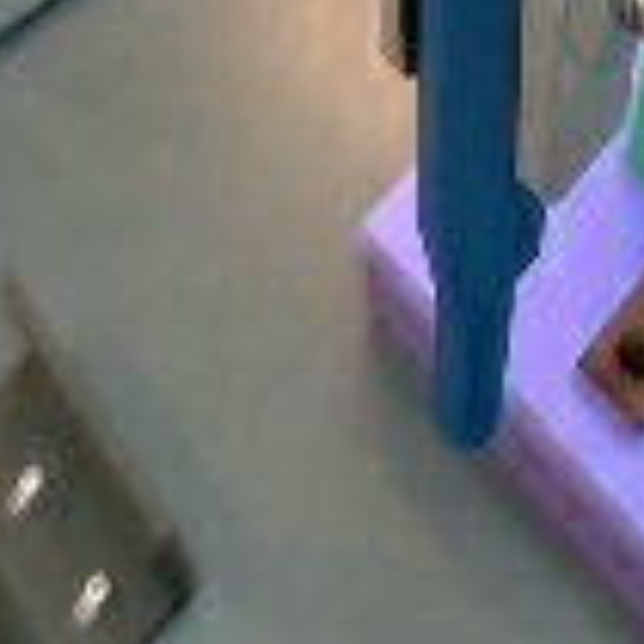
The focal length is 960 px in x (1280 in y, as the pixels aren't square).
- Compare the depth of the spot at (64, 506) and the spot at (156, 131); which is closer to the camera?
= spot at (64, 506)
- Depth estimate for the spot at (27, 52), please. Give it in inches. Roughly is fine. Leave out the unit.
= 21
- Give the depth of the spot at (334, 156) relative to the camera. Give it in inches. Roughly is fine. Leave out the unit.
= 19
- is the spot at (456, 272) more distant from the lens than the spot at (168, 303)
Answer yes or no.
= No.
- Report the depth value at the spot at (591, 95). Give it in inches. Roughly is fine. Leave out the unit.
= 5
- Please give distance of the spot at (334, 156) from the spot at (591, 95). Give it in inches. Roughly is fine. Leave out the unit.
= 14
